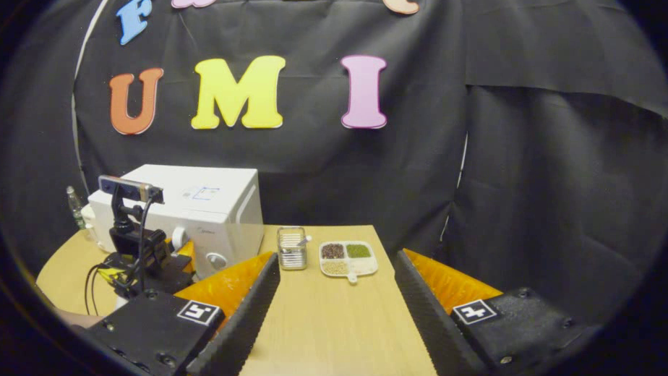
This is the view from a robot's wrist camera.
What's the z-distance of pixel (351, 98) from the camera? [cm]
77.3
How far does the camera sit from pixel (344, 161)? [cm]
86.4
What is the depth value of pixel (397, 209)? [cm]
95.2
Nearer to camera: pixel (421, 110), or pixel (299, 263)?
pixel (299, 263)
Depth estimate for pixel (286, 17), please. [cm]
63.6
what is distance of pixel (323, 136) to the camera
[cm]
82.0
